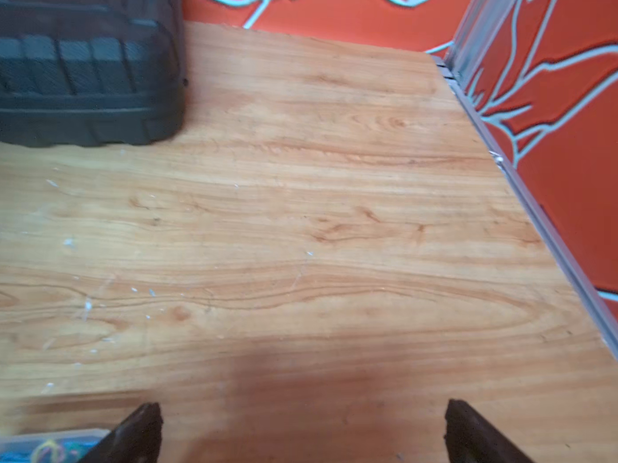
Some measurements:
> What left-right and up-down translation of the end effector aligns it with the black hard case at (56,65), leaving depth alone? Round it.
Approximately 14cm left and 10cm up.
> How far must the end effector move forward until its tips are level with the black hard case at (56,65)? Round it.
Roughly 13cm.
